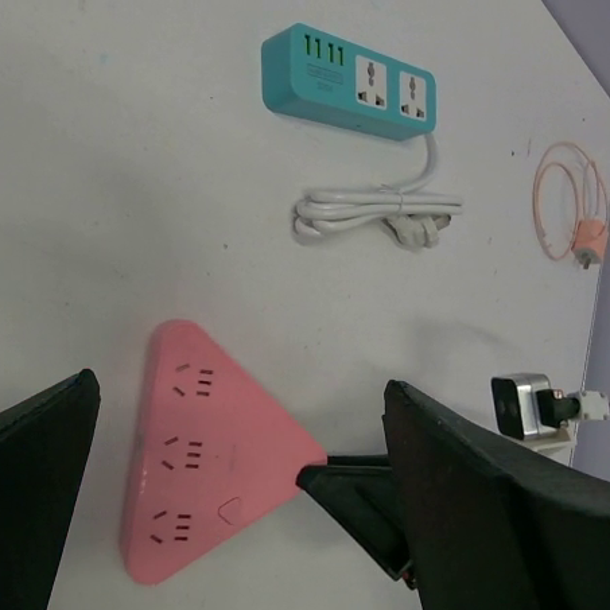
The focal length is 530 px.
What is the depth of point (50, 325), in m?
0.285
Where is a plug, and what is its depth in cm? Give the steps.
Position in the image: (590, 239)
Endpoints: (585, 268), (594, 219)
Size in the image = √((594 − 585)² + (268 − 219)²) = 50 px
Physical size ≈ 6.3 cm
Depth = focal length × physical size ÷ size in the image = 530 × 6.3 ÷ 50 = 66.8 cm
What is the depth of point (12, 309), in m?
0.273
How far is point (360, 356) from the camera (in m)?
0.436
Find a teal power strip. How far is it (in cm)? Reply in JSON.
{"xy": [321, 77], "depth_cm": 35.3}
